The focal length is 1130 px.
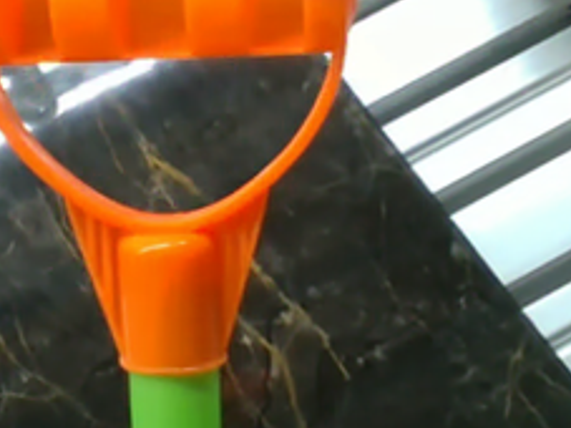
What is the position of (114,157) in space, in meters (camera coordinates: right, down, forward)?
(-0.060, -0.020, 0.396)

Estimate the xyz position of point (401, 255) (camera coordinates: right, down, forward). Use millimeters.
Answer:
(39, 14, 387)

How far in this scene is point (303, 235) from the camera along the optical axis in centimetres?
38.8

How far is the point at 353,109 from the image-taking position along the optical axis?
15.98 inches

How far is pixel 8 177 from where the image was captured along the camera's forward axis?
39.1 cm

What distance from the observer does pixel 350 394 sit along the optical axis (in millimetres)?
369

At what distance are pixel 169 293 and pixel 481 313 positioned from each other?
25.0 centimetres

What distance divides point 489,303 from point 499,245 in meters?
0.02

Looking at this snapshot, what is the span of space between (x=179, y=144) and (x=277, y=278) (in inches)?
2.35

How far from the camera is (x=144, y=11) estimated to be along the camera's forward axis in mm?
144

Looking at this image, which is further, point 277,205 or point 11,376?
point 277,205

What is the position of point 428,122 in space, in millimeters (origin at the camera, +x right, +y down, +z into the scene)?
(50, -32, 408)

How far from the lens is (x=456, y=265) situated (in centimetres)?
38.7

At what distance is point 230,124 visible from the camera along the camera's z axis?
402mm

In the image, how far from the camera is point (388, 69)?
41.4cm

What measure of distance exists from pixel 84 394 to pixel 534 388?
146 millimetres

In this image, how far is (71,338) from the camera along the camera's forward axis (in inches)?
14.62

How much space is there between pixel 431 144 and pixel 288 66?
58 millimetres

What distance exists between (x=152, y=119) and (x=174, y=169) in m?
0.02
